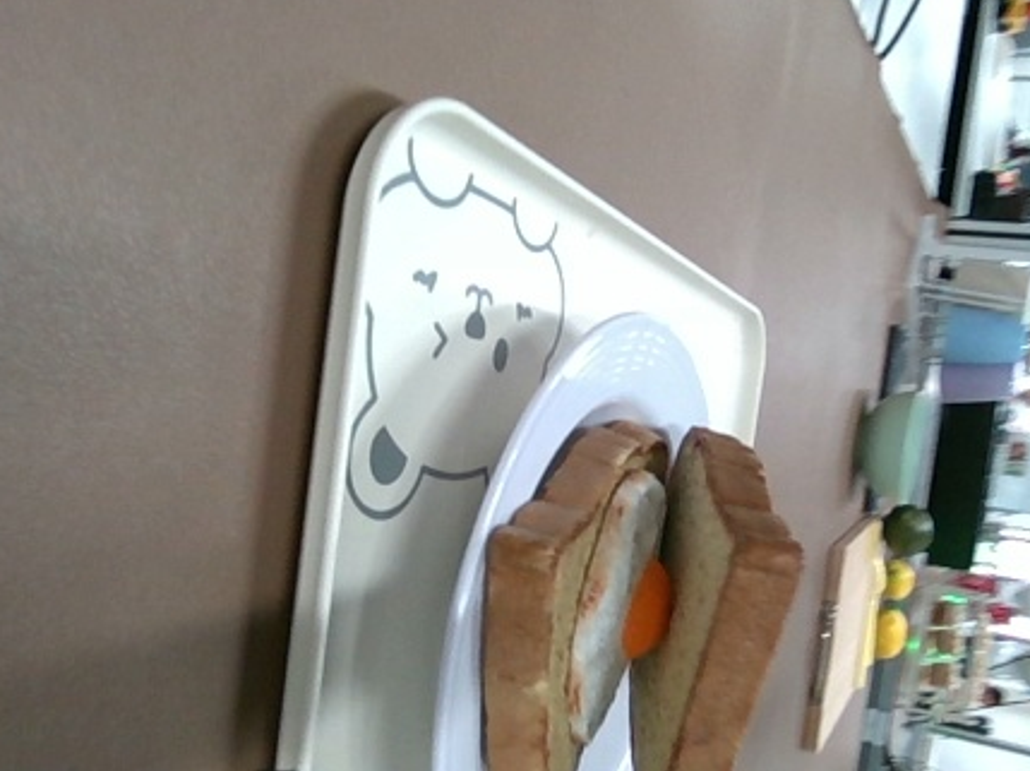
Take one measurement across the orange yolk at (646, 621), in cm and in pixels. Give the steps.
True size ≈ 3.1 cm
Opposite edges: (638, 656), (662, 563)
Size in pixels = √((662 - 638)² + (656 - 563)²) = 96 px
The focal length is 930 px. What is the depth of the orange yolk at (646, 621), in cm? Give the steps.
Distance = focal length · true size / size in pixels = 930 · 3.1 / 96 = 30.0 cm
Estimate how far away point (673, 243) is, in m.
0.436
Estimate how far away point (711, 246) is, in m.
0.487
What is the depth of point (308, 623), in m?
0.226
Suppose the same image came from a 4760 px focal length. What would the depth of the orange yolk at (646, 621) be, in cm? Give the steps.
Distance = focal length · true size / size in pixels = 4760 · 3.1 / 96 = 153.7 cm
